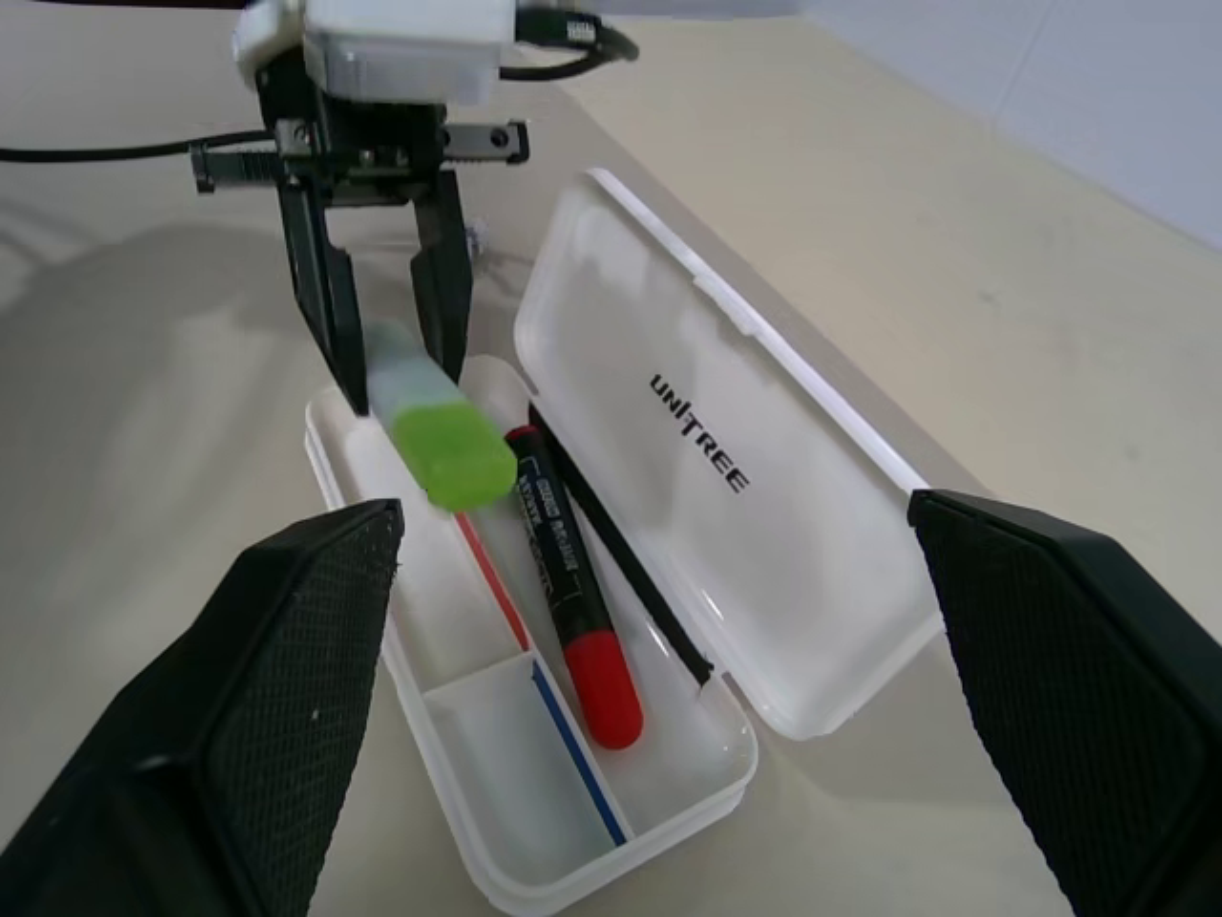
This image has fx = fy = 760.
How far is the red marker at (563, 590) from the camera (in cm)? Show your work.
Real span ≈ 1.7 cm
Edges: (546, 596), (595, 580)
Apparent span = √((595 - 546)² + (596 - 580)²) = 52 px
Depth = focal length × real span / apparent span = 760 × 1.7 / 52 = 24.8 cm
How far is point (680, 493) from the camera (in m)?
0.262
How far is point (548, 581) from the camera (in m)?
0.250
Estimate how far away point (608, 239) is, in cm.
27.2
